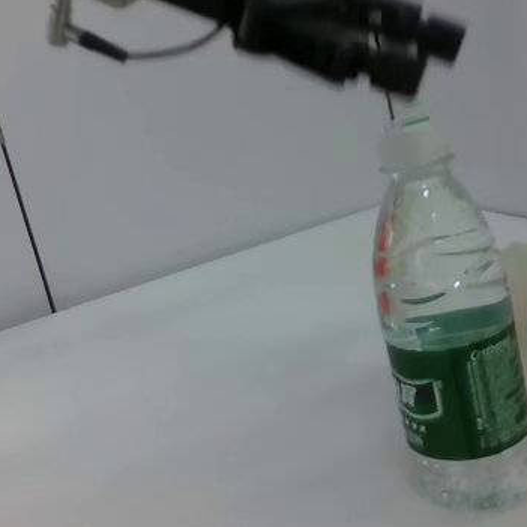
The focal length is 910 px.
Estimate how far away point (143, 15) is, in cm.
88.4
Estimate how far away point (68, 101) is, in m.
0.872
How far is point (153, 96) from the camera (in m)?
0.902
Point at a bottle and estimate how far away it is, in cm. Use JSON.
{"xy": [454, 347], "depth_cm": 39.6}
